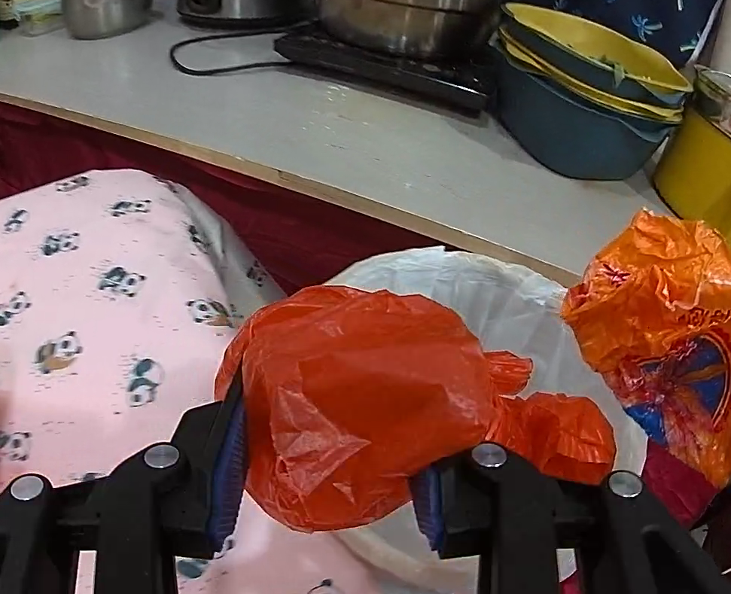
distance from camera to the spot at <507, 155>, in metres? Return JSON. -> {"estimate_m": 0.470}
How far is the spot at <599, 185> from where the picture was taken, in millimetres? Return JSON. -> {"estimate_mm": 464}
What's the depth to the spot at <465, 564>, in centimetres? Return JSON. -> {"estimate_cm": 20.8}
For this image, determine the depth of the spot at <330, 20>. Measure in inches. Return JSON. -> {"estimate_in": 20.4}
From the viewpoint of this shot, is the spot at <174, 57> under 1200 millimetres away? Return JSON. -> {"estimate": true}
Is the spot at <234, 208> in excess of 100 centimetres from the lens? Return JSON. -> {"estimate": false}
